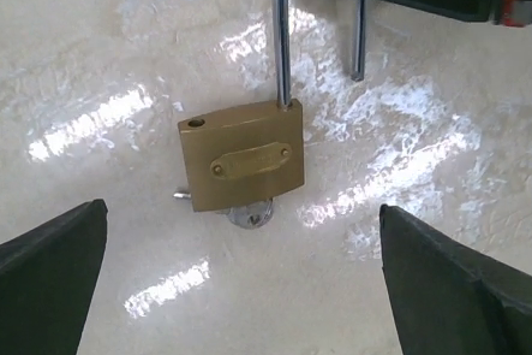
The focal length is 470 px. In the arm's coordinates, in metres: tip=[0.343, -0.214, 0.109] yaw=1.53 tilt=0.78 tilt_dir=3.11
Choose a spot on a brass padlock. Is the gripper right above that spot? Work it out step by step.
Brass padlock: pixel (244, 151)
Where the gripper would land: (247, 183)
Error right in the picture ≈ -0.002 m
Error up in the picture ≈ 0.015 m
Picture right, in the arm's axes = (cos(yaw), sin(yaw)) = (cos(1.53), sin(1.53)) = (0.041, 0.999)
Picture up, in the arm's axes = (-sin(yaw), cos(yaw)) = (-0.999, 0.041)
Move = error right × picture right + error up × picture up = -0.002 × (0.041, 0.999) + 0.015 × (-0.999, 0.041) = (-0.015, -0.001) m
Goal = tip + move = (0.343, -0.214) + (-0.015, -0.001) = (0.328, -0.215) m
Distance to move = √((-0.015)² + (-0.001)²) = 0.015 m
Lined up (within 0.02 m)? 0.015 < 0.02, so yes
